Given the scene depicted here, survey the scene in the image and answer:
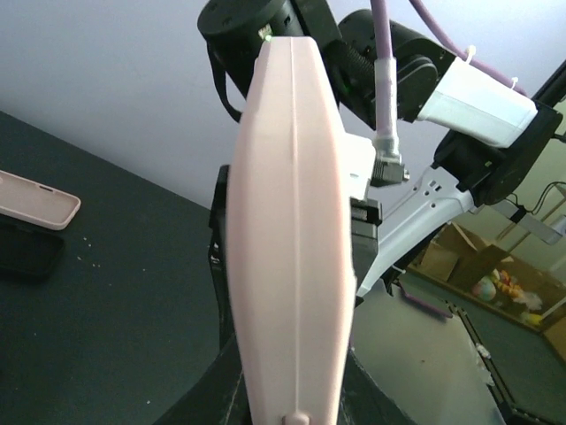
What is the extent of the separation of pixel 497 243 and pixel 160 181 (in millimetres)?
2889

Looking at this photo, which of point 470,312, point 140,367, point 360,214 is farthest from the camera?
point 470,312

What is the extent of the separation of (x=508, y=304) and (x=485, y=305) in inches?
9.13

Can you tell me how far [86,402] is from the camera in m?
0.344

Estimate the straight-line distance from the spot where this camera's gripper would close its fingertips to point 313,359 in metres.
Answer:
0.047

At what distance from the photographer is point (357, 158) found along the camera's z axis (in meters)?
0.141

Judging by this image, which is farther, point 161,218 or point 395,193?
point 395,193

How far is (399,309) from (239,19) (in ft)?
2.415

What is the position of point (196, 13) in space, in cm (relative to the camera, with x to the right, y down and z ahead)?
(-15.4, -35.6, 61.0)

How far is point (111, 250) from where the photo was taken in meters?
0.511

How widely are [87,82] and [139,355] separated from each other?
0.540 m

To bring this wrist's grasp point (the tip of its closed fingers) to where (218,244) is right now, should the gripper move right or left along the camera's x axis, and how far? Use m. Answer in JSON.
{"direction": "left", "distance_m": 0.041}

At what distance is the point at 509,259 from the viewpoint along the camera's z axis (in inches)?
113.52

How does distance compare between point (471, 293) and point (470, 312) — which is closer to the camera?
point (470, 312)

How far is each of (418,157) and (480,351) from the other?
485 mm

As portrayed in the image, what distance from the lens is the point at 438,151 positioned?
437 mm

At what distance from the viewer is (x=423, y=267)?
2.922 meters

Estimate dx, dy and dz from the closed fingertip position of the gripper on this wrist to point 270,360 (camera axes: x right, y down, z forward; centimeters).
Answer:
(-0.3, -1.1, -4.4)

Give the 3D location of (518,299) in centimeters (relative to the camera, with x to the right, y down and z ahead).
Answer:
(208.7, 75.1, 305.6)

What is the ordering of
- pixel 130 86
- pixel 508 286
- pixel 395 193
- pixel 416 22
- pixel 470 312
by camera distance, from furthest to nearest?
pixel 508 286 > pixel 470 312 > pixel 395 193 > pixel 130 86 > pixel 416 22

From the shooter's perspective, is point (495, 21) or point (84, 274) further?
point (495, 21)

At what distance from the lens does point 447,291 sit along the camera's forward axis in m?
2.933

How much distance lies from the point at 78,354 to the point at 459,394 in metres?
0.649

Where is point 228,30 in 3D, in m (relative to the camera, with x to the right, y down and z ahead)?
(-0.029, -0.098, 0.183)

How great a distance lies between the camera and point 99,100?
68.6cm

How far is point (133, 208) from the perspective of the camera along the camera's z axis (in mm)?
607

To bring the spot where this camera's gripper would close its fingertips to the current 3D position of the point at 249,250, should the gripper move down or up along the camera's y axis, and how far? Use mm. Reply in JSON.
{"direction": "up", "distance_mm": 28}
